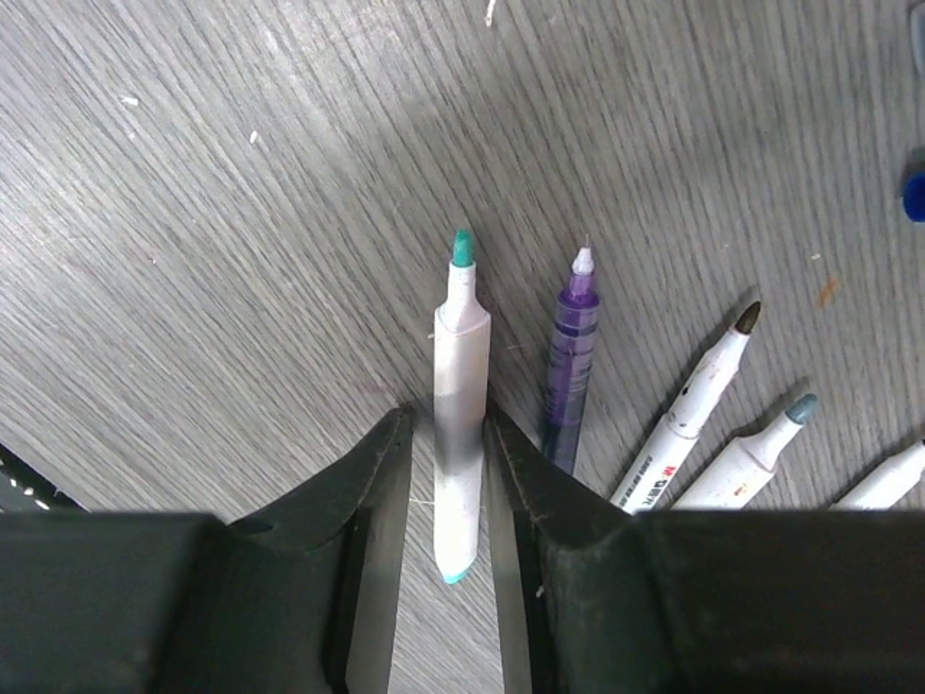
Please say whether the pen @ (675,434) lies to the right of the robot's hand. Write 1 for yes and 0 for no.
1
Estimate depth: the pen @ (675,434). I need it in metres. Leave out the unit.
0.138
